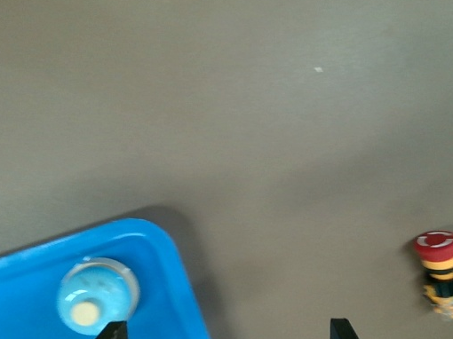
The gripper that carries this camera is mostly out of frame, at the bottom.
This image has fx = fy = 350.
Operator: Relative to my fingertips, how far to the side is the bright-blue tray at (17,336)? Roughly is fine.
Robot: 8 in left to line up with the bright-blue tray.
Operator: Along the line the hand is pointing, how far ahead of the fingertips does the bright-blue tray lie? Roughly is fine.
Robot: I'd say 6 in.
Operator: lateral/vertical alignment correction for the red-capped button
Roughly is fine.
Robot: 7 in right and 0 in up to line up with the red-capped button.
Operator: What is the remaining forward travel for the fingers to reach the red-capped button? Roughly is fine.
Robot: 6 in more.
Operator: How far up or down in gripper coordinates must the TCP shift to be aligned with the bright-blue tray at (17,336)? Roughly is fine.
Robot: The up/down offset of the bright-blue tray at (17,336) from the tool axis, in the gripper's own frame, is 3 in down.
